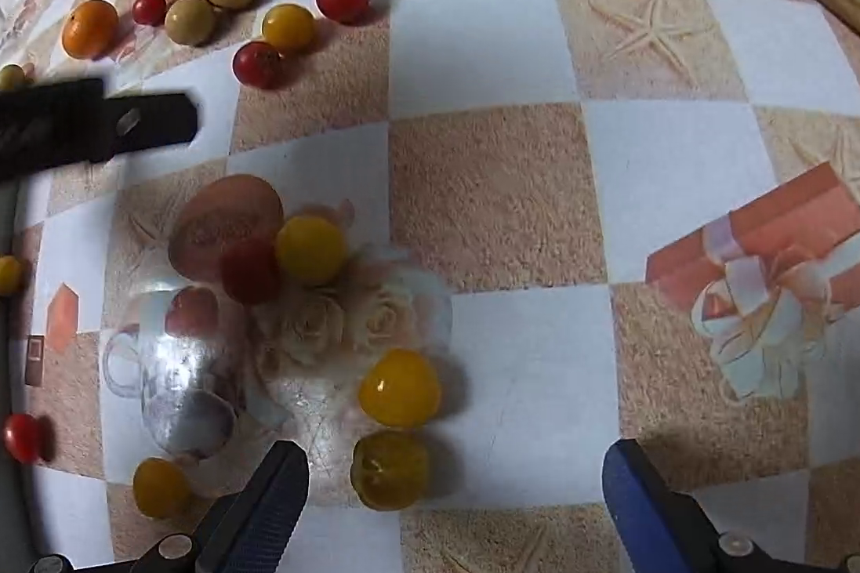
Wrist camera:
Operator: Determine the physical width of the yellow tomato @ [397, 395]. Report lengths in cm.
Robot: It's about 2.0 centimetres across.
